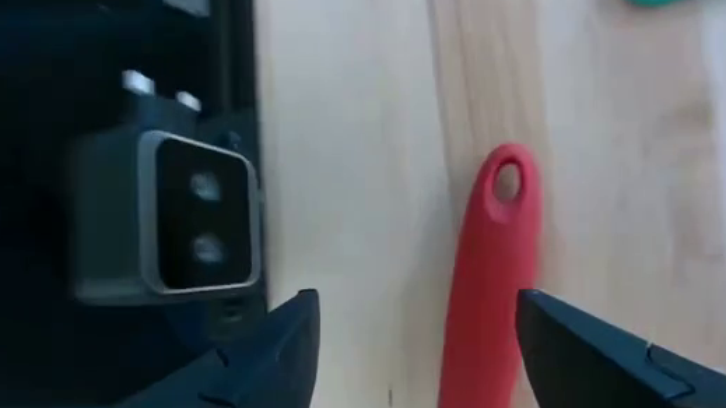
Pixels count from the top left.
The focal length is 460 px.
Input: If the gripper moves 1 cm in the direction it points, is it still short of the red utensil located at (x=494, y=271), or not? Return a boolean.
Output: true
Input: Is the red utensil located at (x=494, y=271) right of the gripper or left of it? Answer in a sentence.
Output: Aligning the TCP with the red utensil located at (x=494, y=271) requires a shift to the right.
